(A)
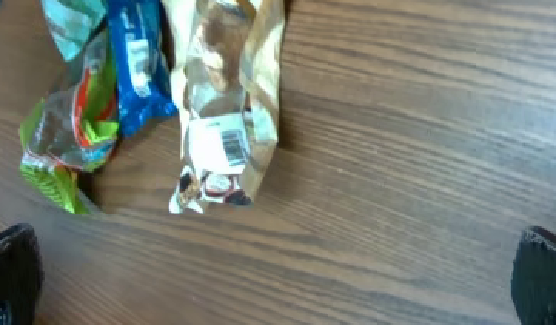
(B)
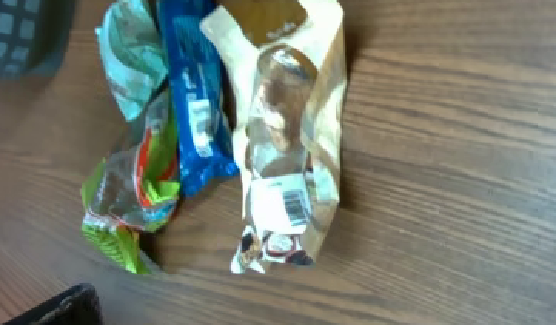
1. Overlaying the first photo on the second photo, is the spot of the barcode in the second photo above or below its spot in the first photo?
below
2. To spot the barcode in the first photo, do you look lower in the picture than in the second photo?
no
